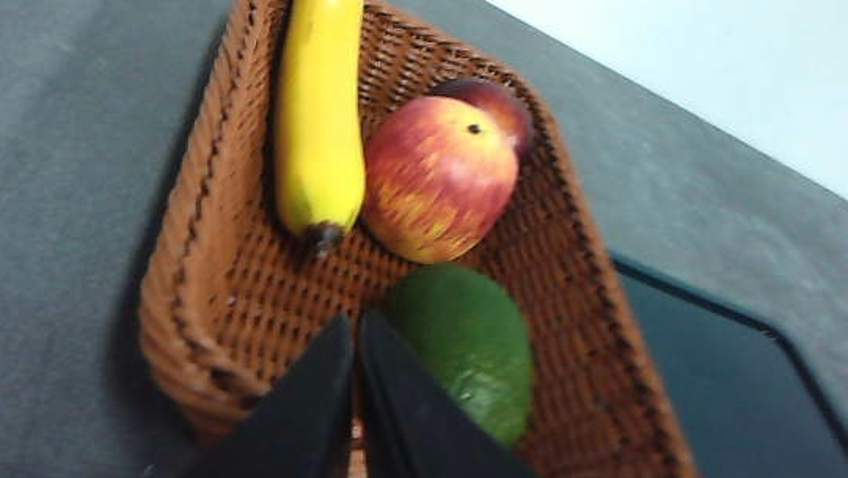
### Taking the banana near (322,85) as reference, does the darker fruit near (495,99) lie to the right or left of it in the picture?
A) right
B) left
A) right

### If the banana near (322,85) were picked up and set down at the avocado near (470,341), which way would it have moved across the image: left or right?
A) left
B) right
B) right

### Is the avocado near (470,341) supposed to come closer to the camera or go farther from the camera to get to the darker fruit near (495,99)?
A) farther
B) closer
A) farther

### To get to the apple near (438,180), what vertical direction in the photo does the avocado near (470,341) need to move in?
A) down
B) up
B) up

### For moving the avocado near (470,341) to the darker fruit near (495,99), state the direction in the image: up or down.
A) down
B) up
B) up

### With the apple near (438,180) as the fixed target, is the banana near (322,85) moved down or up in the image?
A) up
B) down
B) down

